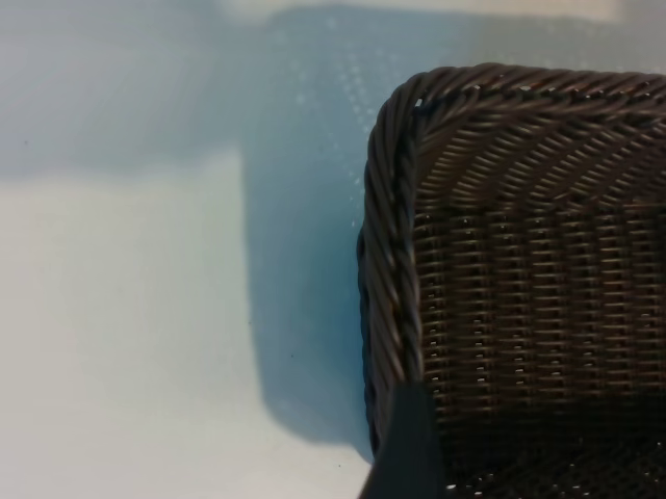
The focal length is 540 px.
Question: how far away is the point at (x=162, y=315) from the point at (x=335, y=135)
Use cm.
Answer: About 10.3 cm.

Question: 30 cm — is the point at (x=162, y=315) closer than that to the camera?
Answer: Yes.

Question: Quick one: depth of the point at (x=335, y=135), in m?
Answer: About 0.234 m.

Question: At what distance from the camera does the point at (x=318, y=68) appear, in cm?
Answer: About 23.3 cm.

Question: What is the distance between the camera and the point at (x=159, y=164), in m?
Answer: About 0.209 m.

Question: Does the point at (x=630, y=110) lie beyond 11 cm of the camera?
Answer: Yes.

